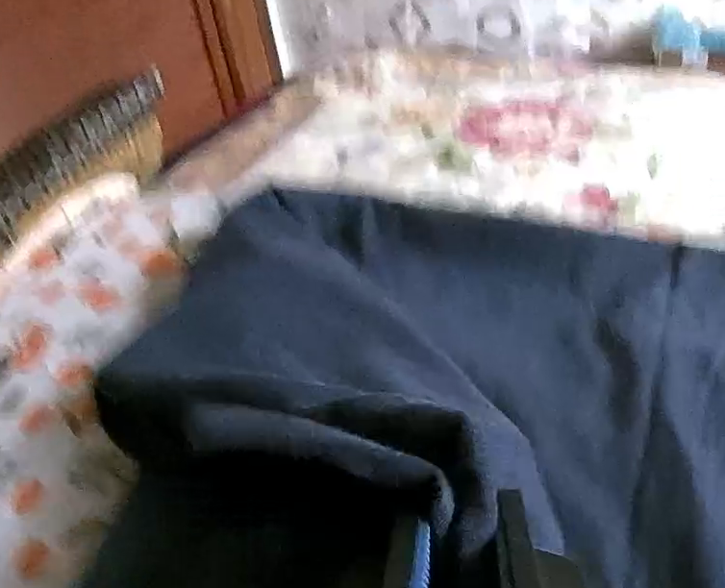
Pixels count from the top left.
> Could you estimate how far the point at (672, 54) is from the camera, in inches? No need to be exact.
63 inches.
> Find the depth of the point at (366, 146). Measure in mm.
1144 millimetres.
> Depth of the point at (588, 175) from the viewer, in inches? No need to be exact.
37 inches.
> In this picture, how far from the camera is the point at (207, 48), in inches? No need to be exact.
50 inches.
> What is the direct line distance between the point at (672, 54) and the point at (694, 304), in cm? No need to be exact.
178 centimetres.
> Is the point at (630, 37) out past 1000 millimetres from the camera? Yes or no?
Yes.
